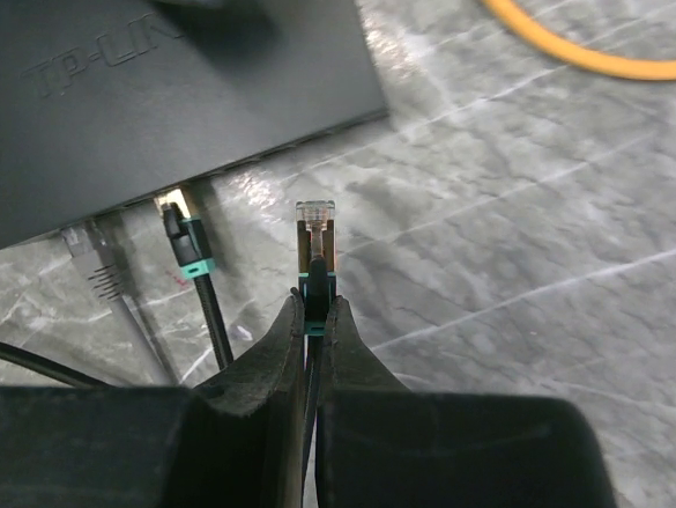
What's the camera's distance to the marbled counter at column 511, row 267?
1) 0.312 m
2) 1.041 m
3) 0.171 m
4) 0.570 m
3) 0.171 m

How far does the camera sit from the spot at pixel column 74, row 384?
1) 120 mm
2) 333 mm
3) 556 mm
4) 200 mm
4) 200 mm

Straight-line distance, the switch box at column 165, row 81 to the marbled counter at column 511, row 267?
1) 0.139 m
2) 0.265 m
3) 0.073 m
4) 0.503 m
1) 0.139 m

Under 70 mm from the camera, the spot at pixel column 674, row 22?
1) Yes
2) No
2) No

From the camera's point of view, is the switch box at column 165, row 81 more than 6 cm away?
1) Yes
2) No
1) Yes

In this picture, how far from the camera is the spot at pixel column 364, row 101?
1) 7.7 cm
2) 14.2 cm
2) 14.2 cm

